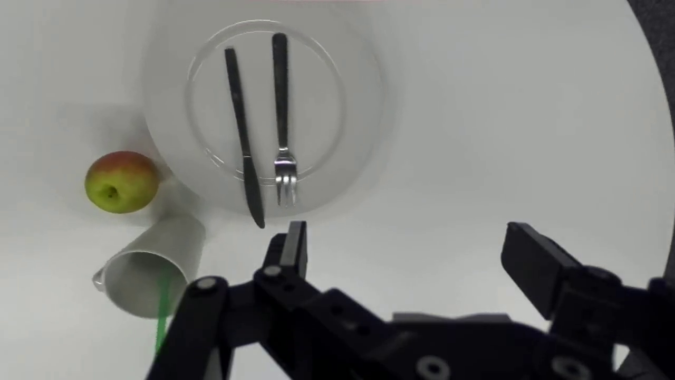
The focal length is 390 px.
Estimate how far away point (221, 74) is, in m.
0.41
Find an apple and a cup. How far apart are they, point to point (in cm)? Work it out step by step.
Apple: pixel (122, 181), depth ≈ 39.1 cm
Cup: pixel (153, 263), depth ≈ 46.4 cm
Difference across the image ≈ 9.6 cm
Depth difference = 46.4 − 39.1 = 7.3 cm
Straight-line distance = √(difference across the image² + depth difference²) = √(9.6² + 7.3²) = 12.1 cm
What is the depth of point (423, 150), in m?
0.46
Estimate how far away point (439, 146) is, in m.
0.46
